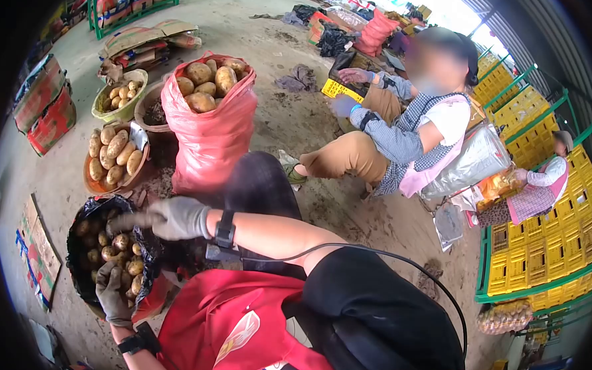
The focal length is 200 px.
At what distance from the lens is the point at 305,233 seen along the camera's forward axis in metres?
0.346

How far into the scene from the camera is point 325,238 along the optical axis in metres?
0.332

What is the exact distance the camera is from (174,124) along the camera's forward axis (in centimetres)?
50.0

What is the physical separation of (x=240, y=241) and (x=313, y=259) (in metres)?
0.137

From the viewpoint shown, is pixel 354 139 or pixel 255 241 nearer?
pixel 255 241

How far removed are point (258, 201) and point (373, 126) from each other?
1.422 ft

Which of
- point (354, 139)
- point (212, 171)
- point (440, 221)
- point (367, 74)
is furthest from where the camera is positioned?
point (440, 221)

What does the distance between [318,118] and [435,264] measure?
49.80 inches

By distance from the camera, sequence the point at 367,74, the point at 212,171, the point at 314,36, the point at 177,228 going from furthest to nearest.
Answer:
the point at 314,36
the point at 367,74
the point at 212,171
the point at 177,228

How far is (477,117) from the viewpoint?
2.573 feet

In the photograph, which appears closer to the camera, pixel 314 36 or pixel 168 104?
pixel 168 104

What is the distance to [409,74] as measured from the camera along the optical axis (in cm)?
64.1

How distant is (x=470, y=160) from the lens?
3.097ft

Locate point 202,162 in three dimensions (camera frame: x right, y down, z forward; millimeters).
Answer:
(-338, -85, 683)

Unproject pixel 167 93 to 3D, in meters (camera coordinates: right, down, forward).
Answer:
(-0.325, -0.235, 0.403)

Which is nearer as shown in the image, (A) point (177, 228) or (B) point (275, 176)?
(A) point (177, 228)

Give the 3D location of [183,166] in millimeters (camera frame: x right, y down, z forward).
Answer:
(-464, -80, 751)

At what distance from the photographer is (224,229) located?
342 mm

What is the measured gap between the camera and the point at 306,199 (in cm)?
99.8

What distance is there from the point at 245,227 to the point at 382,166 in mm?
559

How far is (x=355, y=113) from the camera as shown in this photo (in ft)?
2.126

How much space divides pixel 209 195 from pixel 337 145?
51.9cm

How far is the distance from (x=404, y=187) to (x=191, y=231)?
2.889 feet
